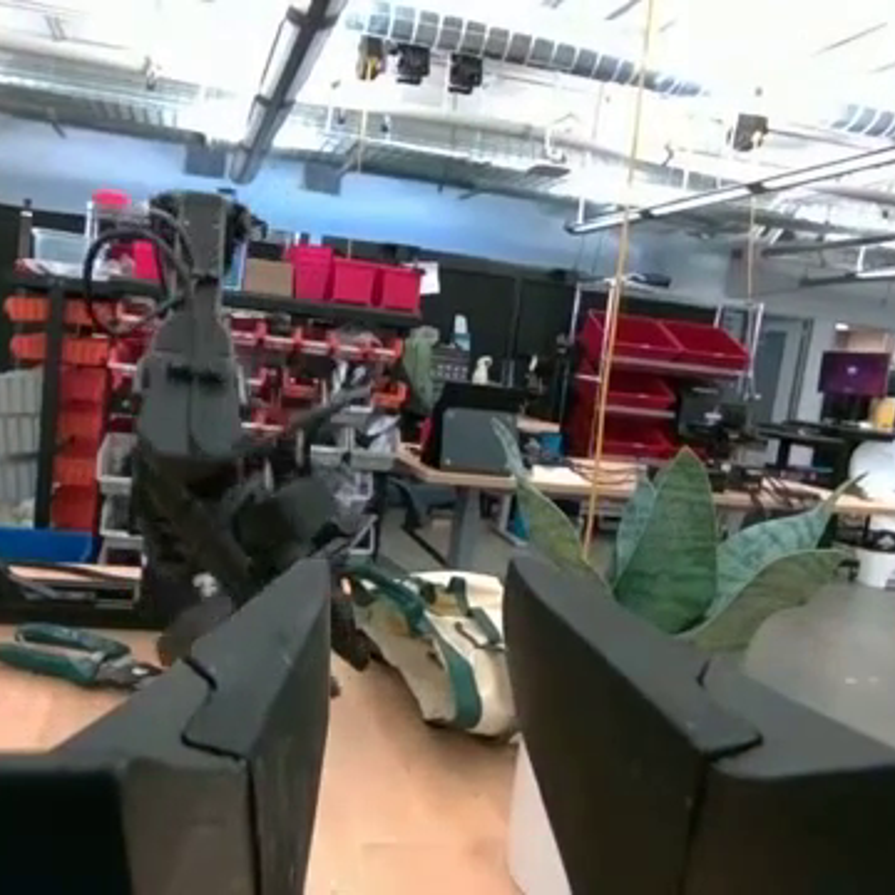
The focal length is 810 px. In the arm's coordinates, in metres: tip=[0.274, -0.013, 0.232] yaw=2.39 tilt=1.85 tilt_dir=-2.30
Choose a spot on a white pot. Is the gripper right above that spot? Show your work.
White pot: pixel (533, 858)
Where the gripper would land: below the image
Error right in the image ≈ 0.112 m
Error up in the image ≈ 0.286 m
Image right, in the arm's axes = (cos(yaw), sin(yaw)) = (cos(2.39), sin(2.39)) = (-0.731, 0.683)
Image up, in the arm's axes = (-sin(yaw), cos(yaw)) = (-0.683, -0.731)
Move = error right × image right + error up × image up = 0.112 × (-0.731, 0.683) + 0.286 × (-0.683, -0.731) = (-0.277, -0.133) m
Target = tip + move = (0.274, -0.013) + (-0.277, -0.133) = (-0.003, -0.146) m
Length of the move = √((-0.277)² + (-0.133)²) = 0.307 m
Lined up (within 0.02 m)? 0.307 ≥ 0.02, so no
